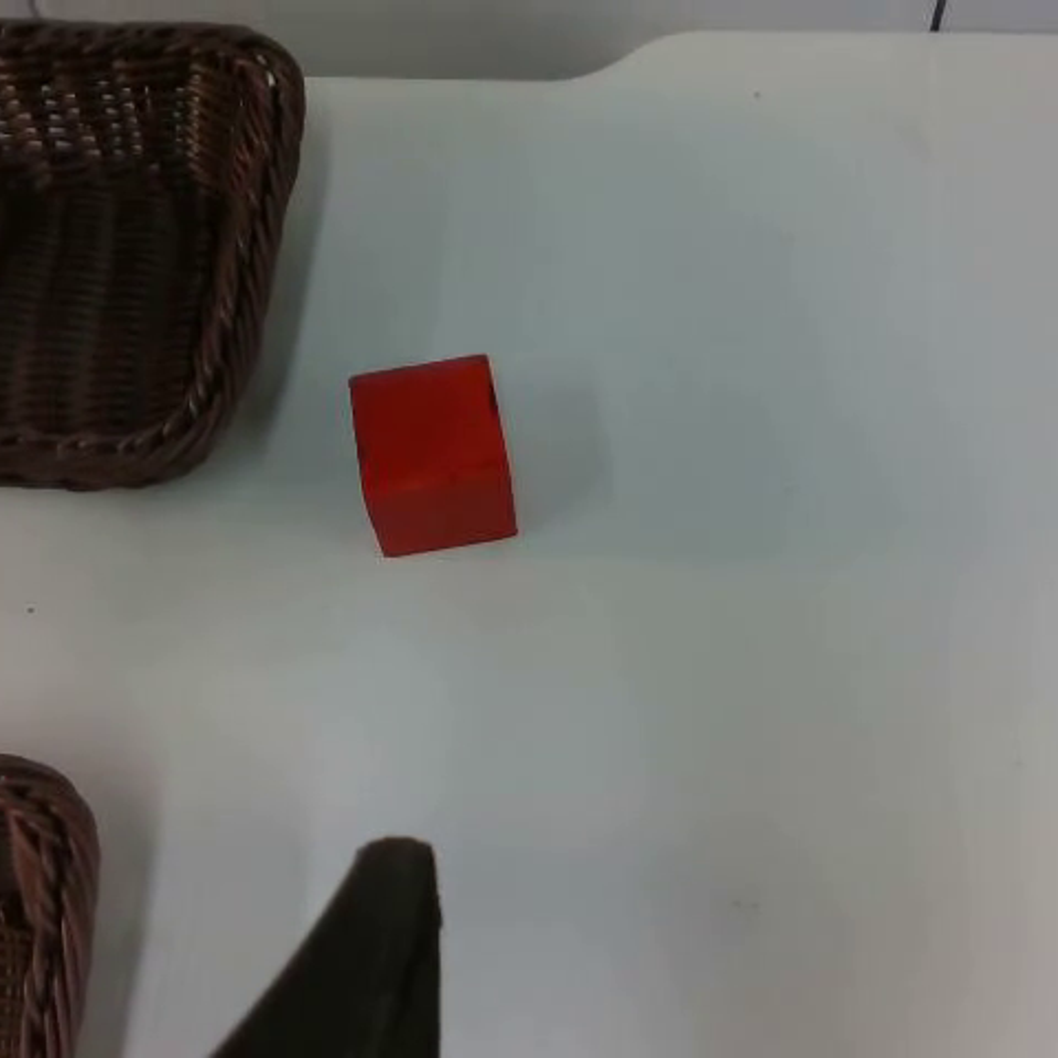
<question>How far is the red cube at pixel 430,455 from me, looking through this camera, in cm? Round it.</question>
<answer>In camera coordinates, the red cube at pixel 430,455 has a depth of 45 centimeters.</answer>
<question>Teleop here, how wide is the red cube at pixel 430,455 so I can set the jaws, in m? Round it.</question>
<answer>The width of the red cube at pixel 430,455 is 0.05 meters.</answer>
